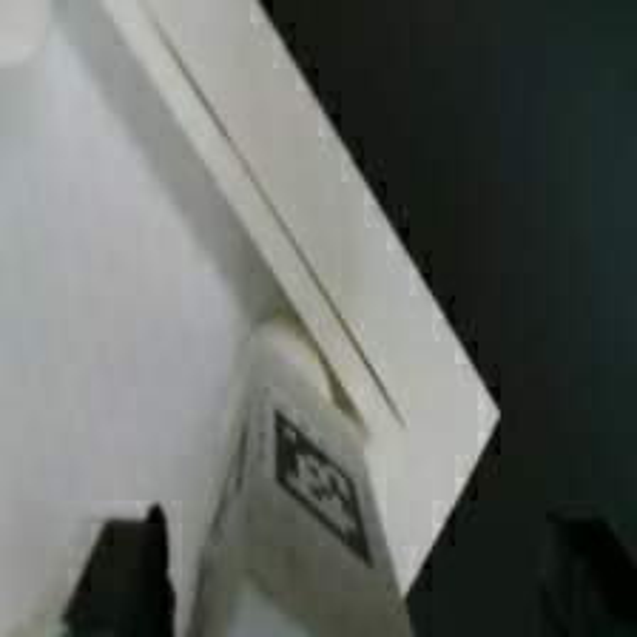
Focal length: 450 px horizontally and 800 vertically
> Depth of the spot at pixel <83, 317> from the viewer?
about 14.9 centimeters
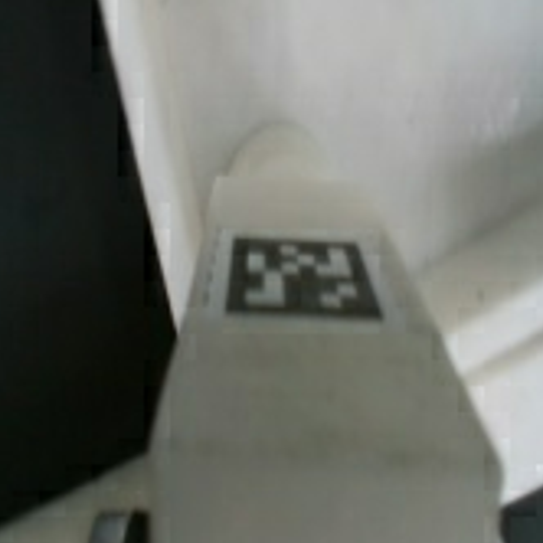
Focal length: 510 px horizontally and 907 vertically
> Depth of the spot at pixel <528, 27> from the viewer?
about 13.6 centimeters
